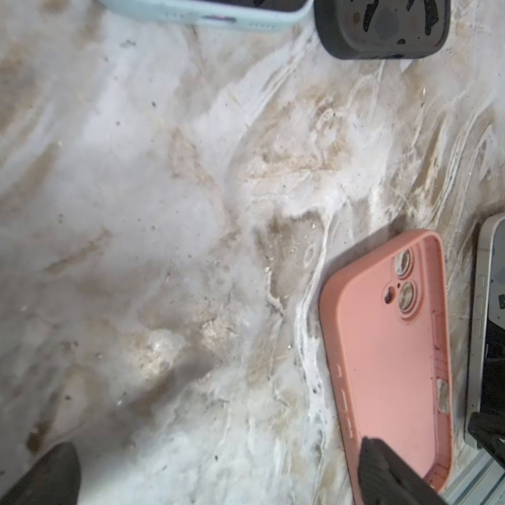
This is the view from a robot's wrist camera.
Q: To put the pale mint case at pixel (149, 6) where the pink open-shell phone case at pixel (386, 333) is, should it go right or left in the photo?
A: right
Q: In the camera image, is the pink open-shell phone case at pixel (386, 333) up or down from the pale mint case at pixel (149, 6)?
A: down
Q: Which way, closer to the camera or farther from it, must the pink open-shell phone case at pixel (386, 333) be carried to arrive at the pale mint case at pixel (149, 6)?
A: closer
